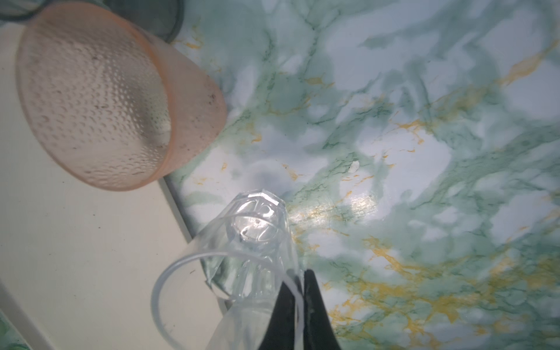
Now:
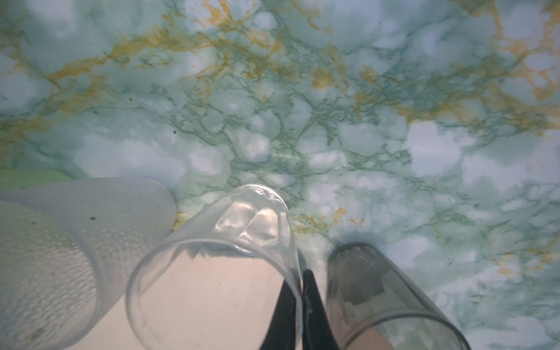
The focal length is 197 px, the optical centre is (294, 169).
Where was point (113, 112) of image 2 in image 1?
out of view
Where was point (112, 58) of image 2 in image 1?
out of view
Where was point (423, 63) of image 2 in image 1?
out of view
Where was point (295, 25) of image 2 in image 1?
out of view
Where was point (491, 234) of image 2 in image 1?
out of view
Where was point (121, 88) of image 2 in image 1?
out of view
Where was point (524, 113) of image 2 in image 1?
out of view
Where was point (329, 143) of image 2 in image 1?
out of view
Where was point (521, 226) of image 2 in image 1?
out of view
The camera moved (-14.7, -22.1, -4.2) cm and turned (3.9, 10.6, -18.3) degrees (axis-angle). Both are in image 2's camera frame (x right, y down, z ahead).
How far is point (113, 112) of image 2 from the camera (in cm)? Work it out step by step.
Match in image 1: out of view, so can't triangulate
Depth by eye ≈ 14.8 cm
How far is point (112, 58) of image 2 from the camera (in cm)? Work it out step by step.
Match in image 1: out of view, so can't triangulate
Depth by eye ≈ 14.1 cm
